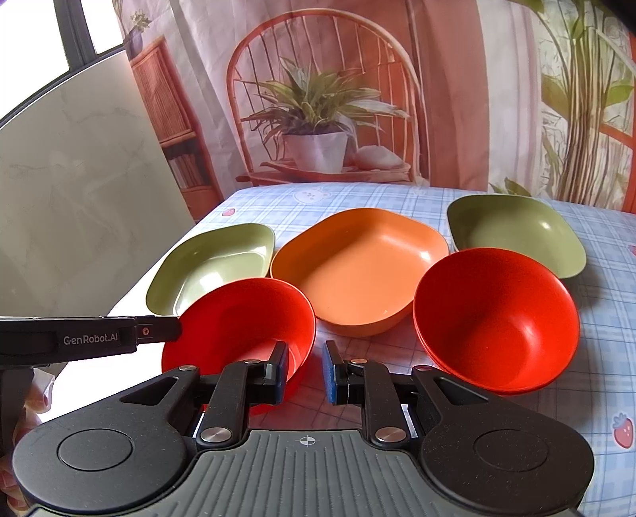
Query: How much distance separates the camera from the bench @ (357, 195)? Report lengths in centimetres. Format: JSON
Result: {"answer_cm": 41.9}
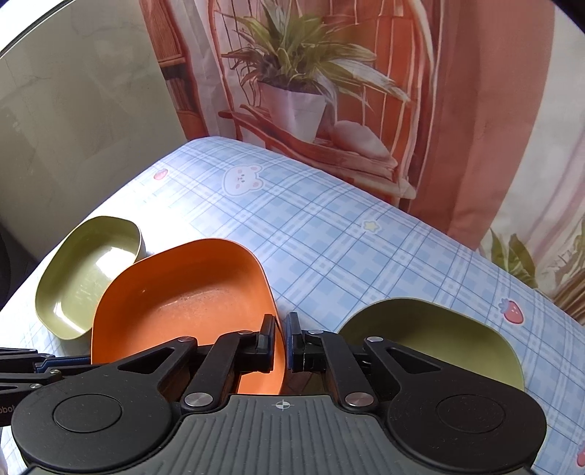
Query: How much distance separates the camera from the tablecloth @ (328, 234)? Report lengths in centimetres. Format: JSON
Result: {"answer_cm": 25.3}
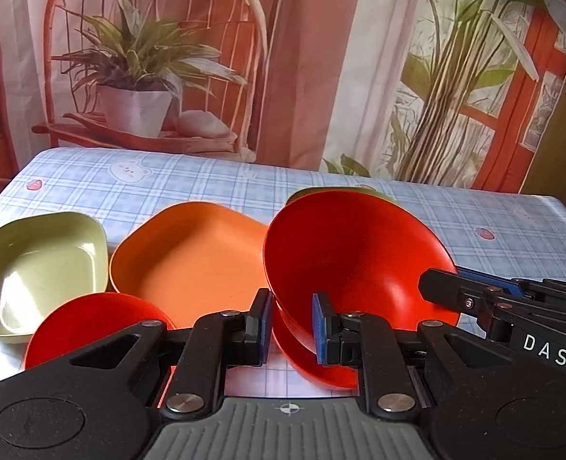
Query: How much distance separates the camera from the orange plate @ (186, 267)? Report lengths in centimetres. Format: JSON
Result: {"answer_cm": 34.0}
